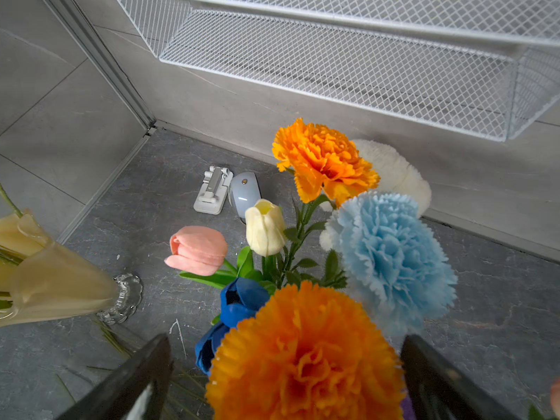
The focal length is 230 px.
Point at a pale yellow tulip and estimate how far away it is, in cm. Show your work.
Position in the image: (265, 221)
Edges: (246, 228), (285, 226)
Size in the image = sqrt((285 - 246)**2 + (228 - 226)**2) = 39 px
Physical size ~ 2.9 cm
Distance = focal length * physical size / size in the image = 230 * 2.9 / 39 = 17.1 cm
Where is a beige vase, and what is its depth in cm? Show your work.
Position in the image: (57, 286)
Edges: (24, 215), (44, 320)
Size in the image = sqrt((44 - 24)**2 + (320 - 215)**2) = 107 px
Physical size ~ 13.3 cm
Distance = focal length * physical size / size in the image = 230 * 13.3 / 107 = 28.6 cm
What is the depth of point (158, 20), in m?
0.31
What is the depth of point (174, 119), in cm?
66.2
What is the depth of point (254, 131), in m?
0.55
